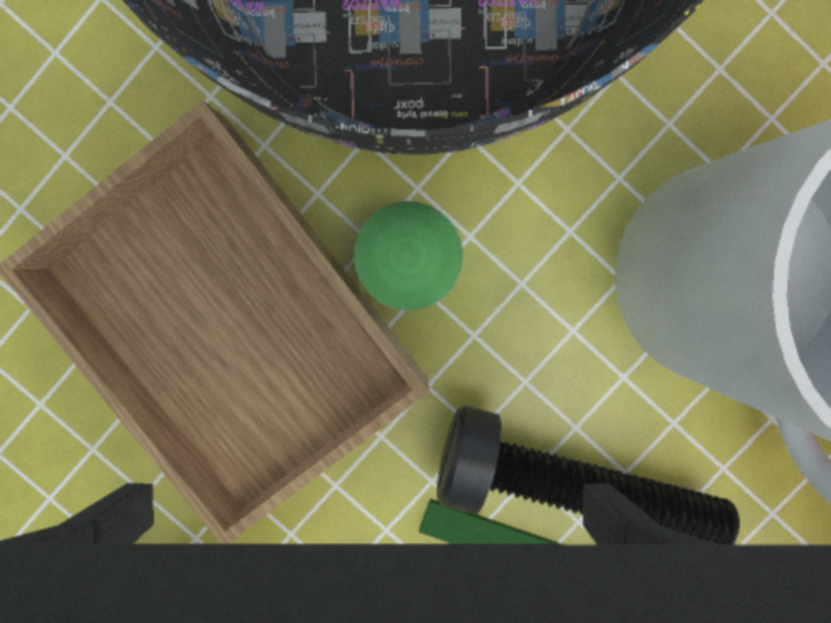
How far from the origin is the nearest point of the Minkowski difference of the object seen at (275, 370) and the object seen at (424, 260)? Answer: 4 mm
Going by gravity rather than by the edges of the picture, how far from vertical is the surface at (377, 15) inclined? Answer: 90 degrees
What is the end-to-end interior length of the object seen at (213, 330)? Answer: 122 mm
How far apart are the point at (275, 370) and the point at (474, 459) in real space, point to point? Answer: 88 mm
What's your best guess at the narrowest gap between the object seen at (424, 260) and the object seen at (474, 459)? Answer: 40 mm
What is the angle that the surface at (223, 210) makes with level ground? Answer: 0 degrees
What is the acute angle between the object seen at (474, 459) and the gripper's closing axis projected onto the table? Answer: 14 degrees
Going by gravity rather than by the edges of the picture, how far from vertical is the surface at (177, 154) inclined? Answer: 1 degree
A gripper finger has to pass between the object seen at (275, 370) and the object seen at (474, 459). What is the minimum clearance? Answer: 14 mm
